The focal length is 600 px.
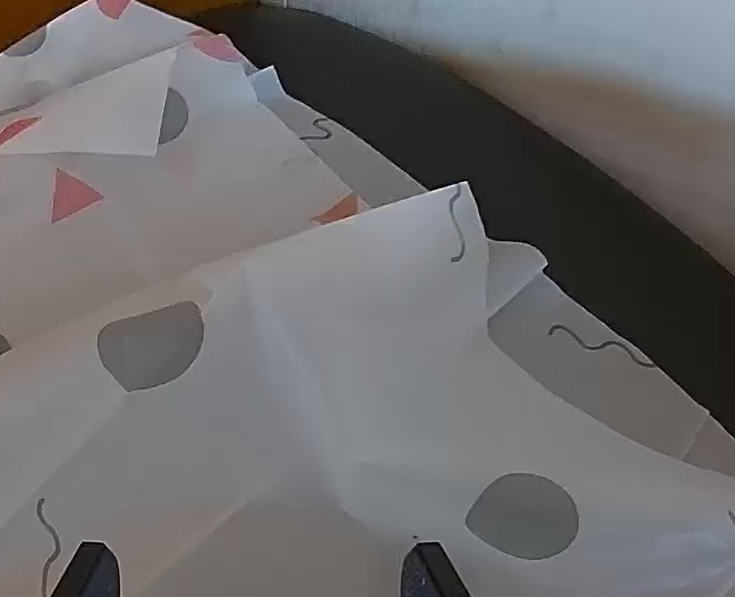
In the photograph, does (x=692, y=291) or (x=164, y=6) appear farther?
(x=164, y=6)

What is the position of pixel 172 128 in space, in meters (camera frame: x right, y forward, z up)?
(-0.087, 0.261, 0.081)

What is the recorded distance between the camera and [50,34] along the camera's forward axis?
0.785 feet

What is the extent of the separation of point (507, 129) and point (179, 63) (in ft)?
0.547

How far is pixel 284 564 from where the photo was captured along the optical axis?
0.540ft

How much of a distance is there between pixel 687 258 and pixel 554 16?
0.441 ft

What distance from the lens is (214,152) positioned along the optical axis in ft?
0.875

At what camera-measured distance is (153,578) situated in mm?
158

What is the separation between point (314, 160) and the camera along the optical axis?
0.896 feet

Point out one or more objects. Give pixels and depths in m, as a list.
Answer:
- dark tabletop (615, 220): 0.266 m

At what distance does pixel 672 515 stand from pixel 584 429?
0.167 ft

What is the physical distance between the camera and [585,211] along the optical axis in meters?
0.268

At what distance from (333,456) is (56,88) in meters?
0.227

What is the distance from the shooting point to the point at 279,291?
0.517 ft

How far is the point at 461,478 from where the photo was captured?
0.151 meters

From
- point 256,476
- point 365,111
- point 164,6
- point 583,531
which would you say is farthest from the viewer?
point 164,6

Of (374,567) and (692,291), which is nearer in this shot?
(374,567)

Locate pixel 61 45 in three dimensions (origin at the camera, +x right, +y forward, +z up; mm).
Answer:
(-138, 244, 128)
